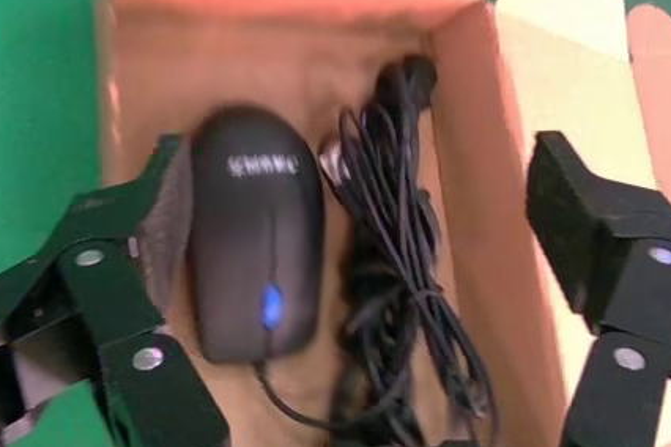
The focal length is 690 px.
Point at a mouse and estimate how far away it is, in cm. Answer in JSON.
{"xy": [259, 203], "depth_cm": 28.3}
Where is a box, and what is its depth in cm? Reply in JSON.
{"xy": [226, 27], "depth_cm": 32.5}
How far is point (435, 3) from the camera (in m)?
0.35
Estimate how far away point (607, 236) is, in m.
0.12
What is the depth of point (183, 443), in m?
0.07
